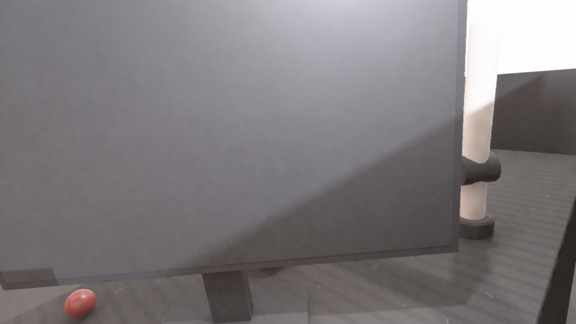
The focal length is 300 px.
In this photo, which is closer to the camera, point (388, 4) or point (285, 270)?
point (388, 4)

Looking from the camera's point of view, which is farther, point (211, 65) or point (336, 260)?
point (336, 260)

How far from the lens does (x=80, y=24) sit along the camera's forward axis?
0.317m

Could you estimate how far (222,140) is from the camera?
1.136ft

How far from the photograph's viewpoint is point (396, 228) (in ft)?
1.212

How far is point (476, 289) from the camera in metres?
0.447

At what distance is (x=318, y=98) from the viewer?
32.9cm

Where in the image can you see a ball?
[80,303]

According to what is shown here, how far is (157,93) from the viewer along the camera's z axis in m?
0.334

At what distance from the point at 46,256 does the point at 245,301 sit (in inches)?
10.65

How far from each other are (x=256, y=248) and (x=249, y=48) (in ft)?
0.784

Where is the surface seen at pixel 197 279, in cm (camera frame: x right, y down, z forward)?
(-16.5, 21.6, 55.3)

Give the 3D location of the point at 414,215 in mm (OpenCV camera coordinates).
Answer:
(152, 65, 364)

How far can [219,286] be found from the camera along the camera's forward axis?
415mm

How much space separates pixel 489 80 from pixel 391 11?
0.290 metres

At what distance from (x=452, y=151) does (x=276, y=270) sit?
36.2 centimetres

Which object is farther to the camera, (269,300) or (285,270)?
(285,270)

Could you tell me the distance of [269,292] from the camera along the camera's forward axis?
0.483 metres
